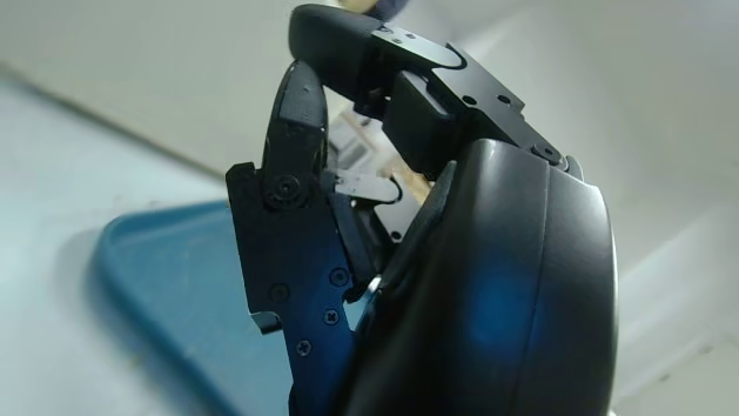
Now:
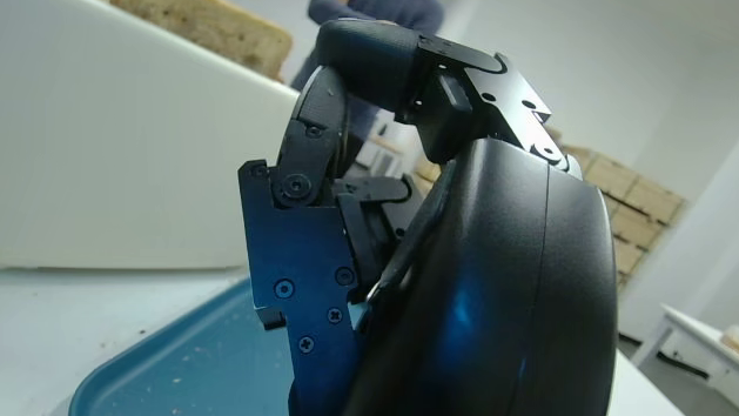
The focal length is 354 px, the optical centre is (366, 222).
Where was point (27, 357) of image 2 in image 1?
[47, 179]
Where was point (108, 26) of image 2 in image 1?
out of view
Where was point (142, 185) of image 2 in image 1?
[199, 60]
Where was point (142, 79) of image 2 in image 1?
out of view
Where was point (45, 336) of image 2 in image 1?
[64, 166]
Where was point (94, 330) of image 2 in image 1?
[110, 181]
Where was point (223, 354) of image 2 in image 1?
[225, 249]
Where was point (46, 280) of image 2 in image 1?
[66, 113]
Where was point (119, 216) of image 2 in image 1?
[163, 81]
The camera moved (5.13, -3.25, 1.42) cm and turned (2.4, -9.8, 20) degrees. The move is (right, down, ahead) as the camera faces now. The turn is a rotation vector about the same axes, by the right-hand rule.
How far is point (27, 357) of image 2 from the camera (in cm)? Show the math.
Same point in image 1: (47, 179)
Lens distortion: too large to triangulate
Depth by eye ≈ 17.0 cm
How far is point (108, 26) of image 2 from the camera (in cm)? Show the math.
Same point in image 1: out of view, so can't triangulate
Depth by eye ≈ 17.7 cm
